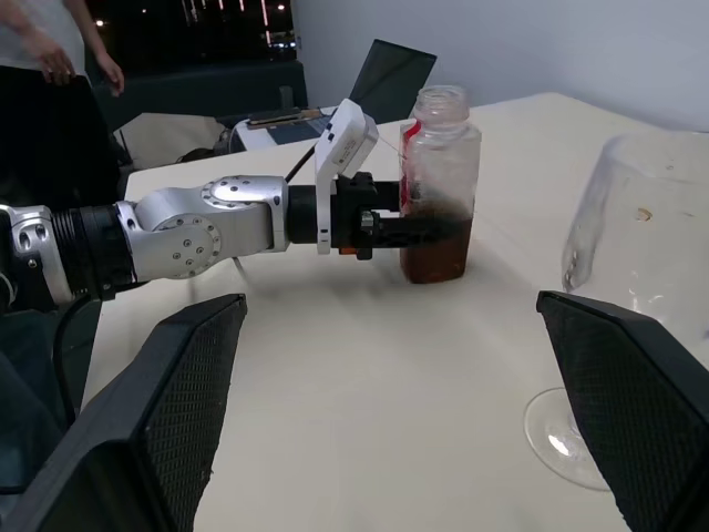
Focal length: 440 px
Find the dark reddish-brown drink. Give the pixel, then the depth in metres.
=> (435,249), 0.377 m
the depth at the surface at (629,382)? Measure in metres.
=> 0.071 m.
